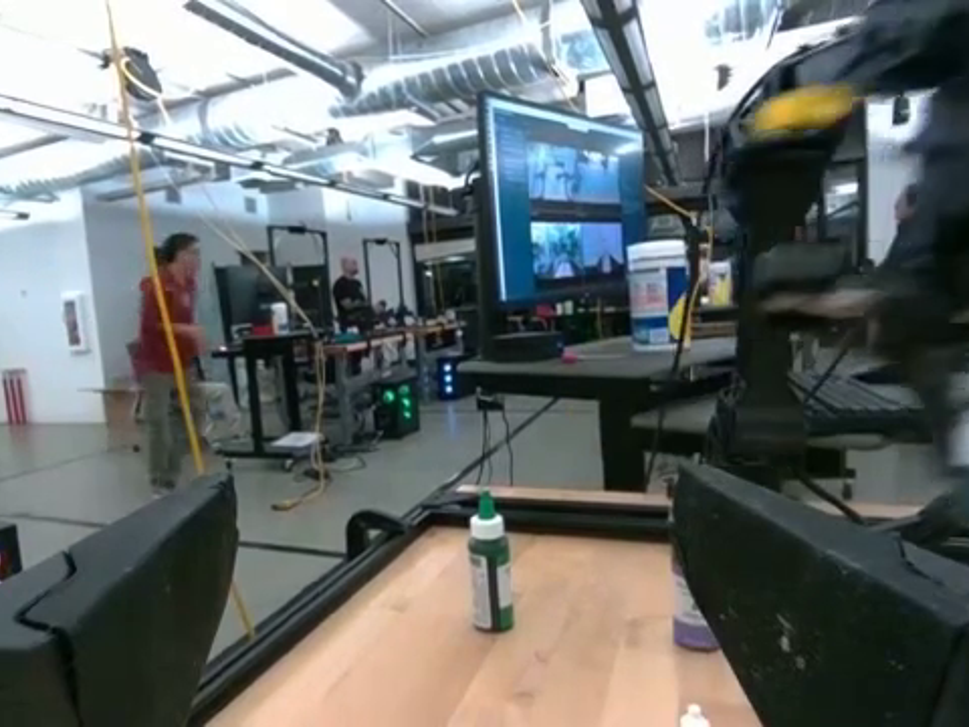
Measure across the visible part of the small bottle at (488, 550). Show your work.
True size ≈ 11.7 cm
Opposite edges: (485, 491), (494, 630)
Apparent size = √((494 − 485)² + (630 − 491)²) = 139 px
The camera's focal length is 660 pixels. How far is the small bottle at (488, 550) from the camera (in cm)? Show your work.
Distance from the camera = focal length × true size ÷ apparent size = 660 × 11.7 ÷ 139 = 55.6 cm
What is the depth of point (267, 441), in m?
4.850
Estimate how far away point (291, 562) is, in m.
2.901
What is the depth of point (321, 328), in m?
4.640
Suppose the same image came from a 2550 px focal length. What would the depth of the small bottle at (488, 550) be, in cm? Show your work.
Distance from the camera = focal length × true size ÷ apparent size = 2550 × 11.7 ÷ 139 = 214.6 cm
